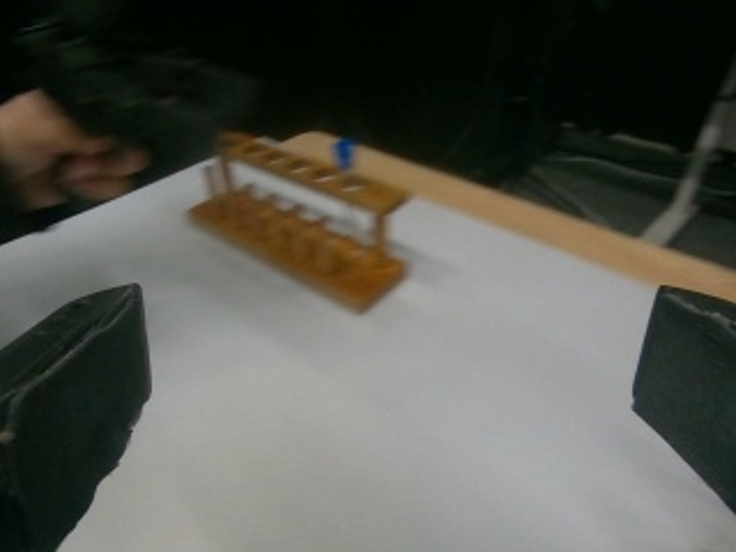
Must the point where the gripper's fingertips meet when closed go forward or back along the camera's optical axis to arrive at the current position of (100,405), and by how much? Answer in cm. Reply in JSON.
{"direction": "back", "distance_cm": 4.2}

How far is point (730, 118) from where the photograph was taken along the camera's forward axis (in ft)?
4.738

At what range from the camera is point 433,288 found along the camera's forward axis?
1.434ft

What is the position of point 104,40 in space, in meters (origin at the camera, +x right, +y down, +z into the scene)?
(-0.166, -0.149, 0.304)

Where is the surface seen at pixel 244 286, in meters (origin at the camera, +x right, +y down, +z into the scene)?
(-0.110, 0.009, 0.442)

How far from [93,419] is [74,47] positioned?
292 mm

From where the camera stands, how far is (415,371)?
1.196 ft

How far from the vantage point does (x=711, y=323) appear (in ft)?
0.243

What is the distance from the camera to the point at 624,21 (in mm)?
1911

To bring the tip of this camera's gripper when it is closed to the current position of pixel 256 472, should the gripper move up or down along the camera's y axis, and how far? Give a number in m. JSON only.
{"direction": "down", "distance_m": 0.112}

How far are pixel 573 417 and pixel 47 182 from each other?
0.384 m

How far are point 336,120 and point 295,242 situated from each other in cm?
139.7

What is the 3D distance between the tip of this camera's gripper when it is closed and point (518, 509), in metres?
0.226

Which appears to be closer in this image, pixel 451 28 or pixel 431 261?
pixel 431 261

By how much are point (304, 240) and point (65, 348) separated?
36.7cm

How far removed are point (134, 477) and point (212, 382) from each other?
81mm

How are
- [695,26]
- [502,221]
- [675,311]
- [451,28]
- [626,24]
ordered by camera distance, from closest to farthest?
[675,311]
[502,221]
[451,28]
[695,26]
[626,24]

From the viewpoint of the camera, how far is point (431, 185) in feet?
2.051

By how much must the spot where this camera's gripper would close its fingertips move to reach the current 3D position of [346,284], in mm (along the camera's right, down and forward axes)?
(-21, -2, 309)

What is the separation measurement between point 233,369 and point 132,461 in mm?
91

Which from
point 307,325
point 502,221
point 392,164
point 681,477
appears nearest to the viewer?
point 681,477

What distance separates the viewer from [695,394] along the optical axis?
7.7 cm

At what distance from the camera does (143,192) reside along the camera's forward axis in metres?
0.583

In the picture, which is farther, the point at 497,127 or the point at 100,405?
the point at 497,127

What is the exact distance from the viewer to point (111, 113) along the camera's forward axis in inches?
10.22

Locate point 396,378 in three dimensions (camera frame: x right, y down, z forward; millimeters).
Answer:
(20, 73, 359)

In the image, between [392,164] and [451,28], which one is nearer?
[392,164]
